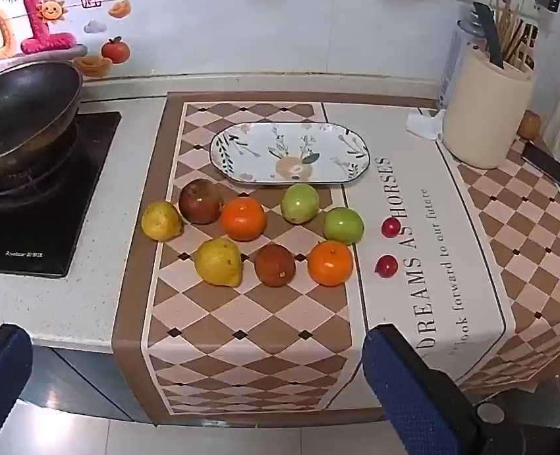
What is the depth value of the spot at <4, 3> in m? 0.583m
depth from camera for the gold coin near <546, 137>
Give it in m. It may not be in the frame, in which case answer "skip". skip
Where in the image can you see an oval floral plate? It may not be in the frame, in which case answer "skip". <289, 154>
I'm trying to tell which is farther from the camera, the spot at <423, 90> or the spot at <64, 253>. the spot at <423, 90>
